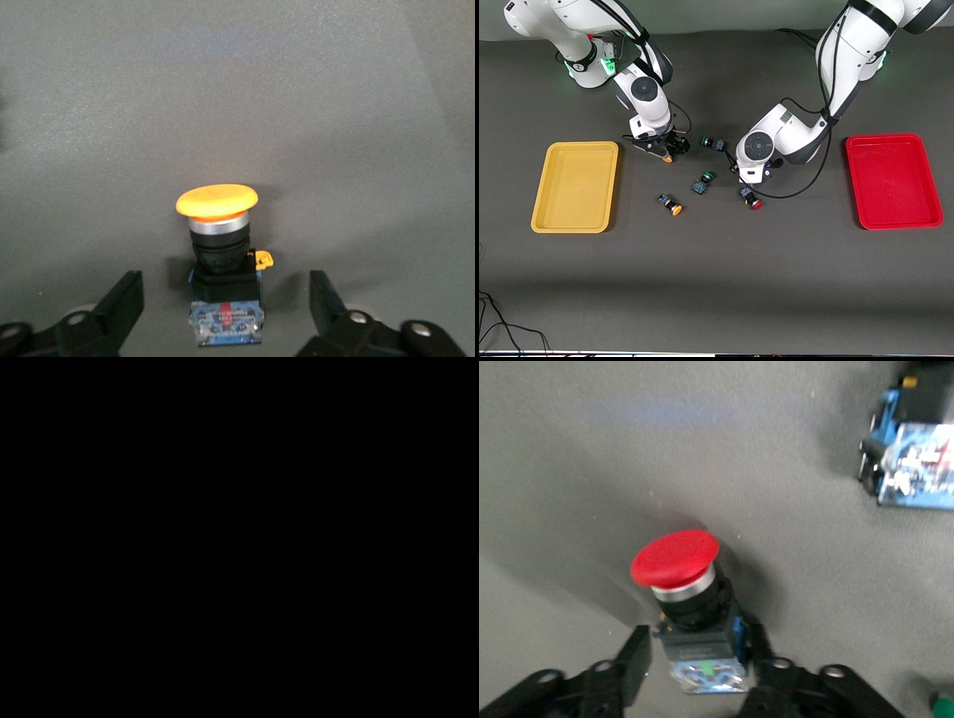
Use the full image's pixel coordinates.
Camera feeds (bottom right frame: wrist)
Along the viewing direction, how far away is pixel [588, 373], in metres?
0.118 m
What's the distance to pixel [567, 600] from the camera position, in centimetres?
17.4 cm
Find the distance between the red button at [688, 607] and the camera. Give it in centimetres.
11.5 cm
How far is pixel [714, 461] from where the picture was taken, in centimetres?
12.4 cm
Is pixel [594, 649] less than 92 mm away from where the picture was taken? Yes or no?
No
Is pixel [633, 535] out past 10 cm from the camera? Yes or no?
Yes
